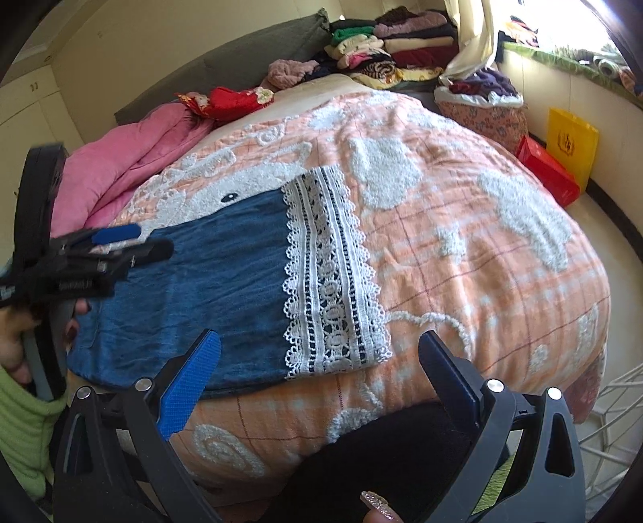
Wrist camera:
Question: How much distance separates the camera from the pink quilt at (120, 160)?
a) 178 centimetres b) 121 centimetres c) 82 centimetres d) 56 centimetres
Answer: d) 56 centimetres

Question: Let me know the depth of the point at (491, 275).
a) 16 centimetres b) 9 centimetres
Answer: a) 16 centimetres

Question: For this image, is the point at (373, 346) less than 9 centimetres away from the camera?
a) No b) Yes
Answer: a) No

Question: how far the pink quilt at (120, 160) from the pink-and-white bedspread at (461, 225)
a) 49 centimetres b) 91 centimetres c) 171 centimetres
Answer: b) 91 centimetres

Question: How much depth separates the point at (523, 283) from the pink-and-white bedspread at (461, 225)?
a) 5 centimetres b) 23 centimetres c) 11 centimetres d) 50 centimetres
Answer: a) 5 centimetres

